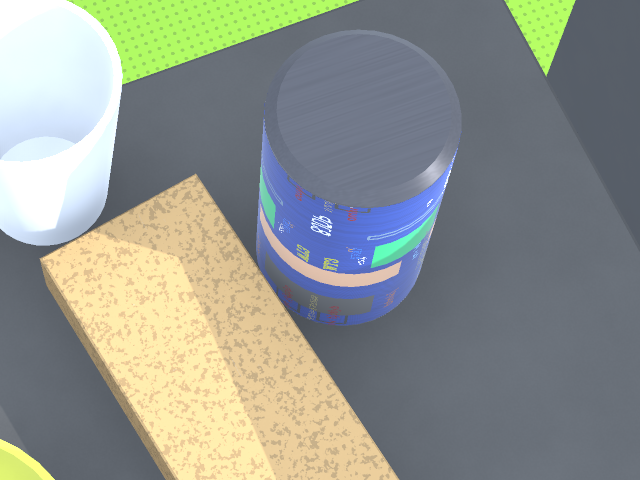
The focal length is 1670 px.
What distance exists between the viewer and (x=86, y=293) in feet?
2.038

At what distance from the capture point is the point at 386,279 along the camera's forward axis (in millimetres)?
612

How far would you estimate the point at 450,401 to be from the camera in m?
0.644

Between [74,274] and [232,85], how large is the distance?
116mm

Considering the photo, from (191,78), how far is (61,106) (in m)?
0.063

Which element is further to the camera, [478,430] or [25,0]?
[478,430]

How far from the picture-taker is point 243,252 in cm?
63.1

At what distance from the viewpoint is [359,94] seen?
555 millimetres

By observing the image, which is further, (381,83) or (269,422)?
(269,422)

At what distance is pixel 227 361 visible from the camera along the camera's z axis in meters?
0.614

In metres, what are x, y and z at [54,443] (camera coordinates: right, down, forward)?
(-0.100, 0.076, 0.628)

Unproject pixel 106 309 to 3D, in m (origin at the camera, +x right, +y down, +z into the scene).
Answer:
(-0.079, 0.026, 0.619)

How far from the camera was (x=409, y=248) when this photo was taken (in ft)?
1.952

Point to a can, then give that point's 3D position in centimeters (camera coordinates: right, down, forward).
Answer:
[353, 173], at (1.1, -2.2, 54.4)

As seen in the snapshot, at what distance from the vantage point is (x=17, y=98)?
2.119 feet

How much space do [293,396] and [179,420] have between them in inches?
1.66

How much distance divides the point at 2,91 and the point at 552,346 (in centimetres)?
23.4

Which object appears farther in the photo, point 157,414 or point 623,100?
point 623,100
